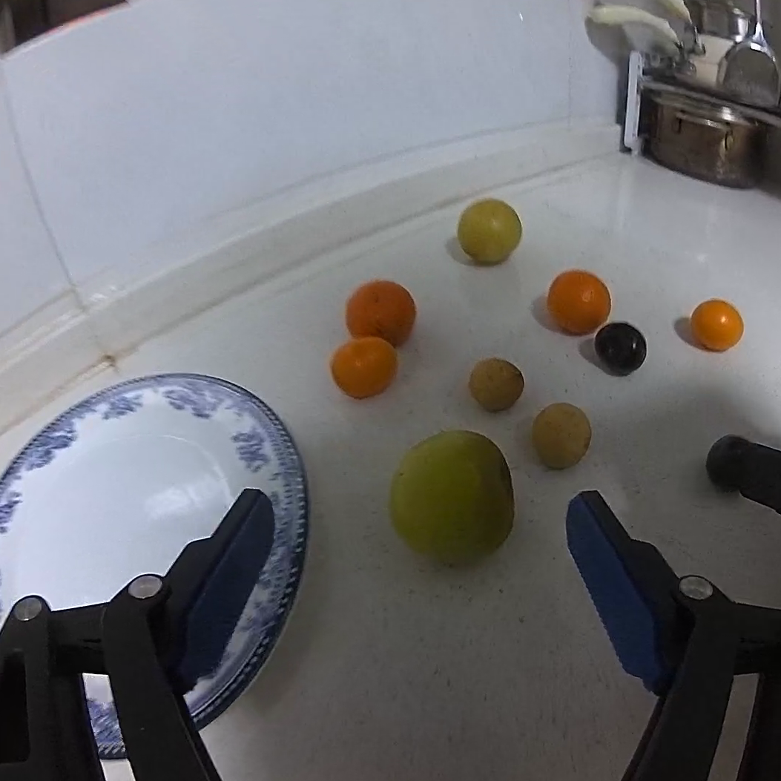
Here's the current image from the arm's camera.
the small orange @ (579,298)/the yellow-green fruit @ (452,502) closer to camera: yellow-green fruit
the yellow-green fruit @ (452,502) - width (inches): 1.7
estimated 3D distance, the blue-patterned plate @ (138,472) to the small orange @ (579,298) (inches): 10.5
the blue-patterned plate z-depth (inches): 8.1
